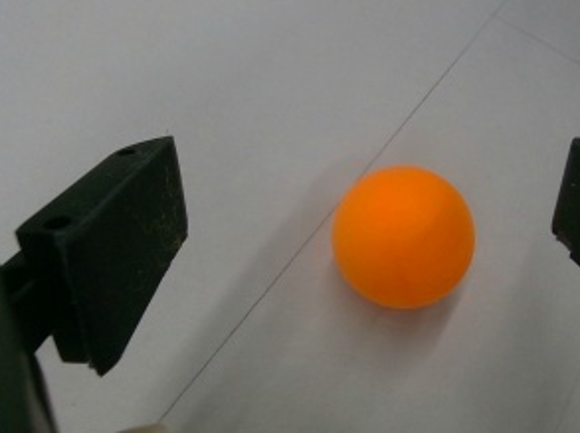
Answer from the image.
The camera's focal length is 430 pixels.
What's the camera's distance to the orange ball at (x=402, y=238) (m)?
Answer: approximately 0.106 meters
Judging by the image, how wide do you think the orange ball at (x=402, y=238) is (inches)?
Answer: approximately 1.5 inches
